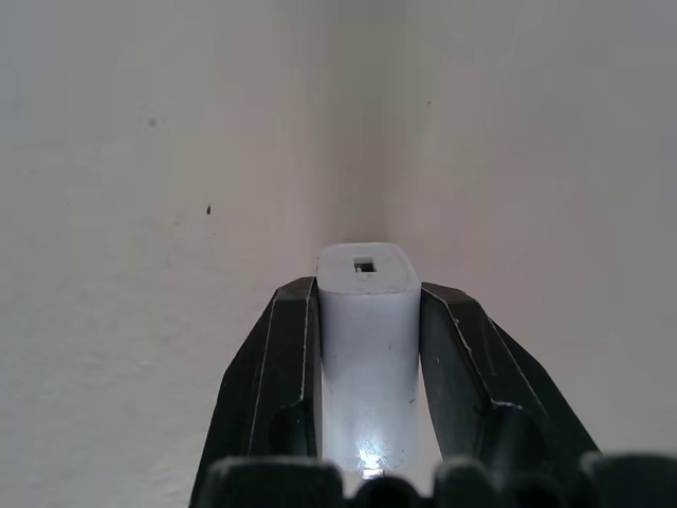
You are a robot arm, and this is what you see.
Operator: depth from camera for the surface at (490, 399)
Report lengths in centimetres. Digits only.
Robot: 6.2
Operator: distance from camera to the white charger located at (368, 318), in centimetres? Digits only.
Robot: 8.8
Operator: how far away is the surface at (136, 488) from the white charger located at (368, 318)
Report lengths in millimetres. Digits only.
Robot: 134
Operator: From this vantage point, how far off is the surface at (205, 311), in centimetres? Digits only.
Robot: 14.2
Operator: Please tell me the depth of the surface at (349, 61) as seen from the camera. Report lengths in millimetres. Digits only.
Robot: 124
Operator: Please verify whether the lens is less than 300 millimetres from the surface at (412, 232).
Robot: Yes.
